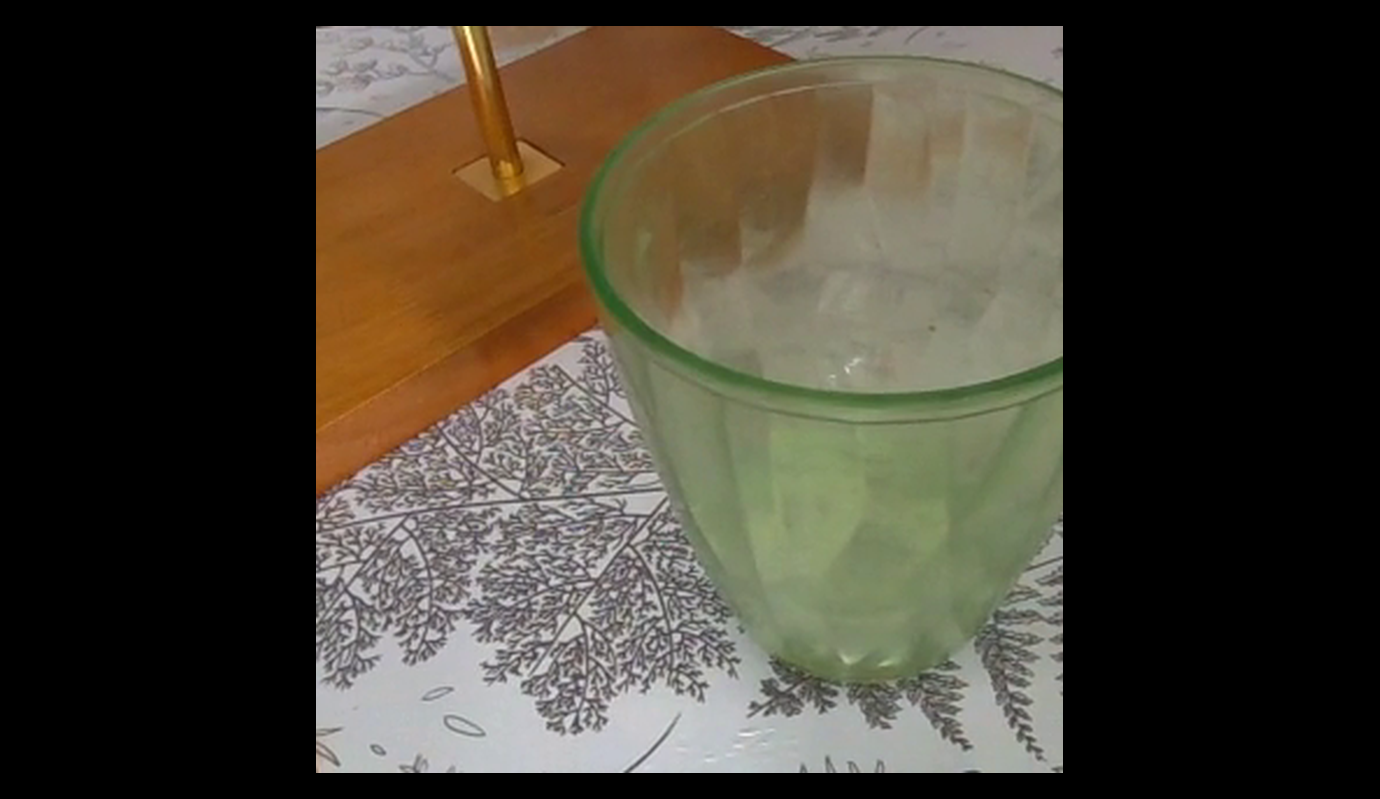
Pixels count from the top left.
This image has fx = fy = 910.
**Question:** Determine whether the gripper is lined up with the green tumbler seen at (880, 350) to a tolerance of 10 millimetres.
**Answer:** no

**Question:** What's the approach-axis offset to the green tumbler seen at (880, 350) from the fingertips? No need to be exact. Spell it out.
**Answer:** one hundred ten millimetres

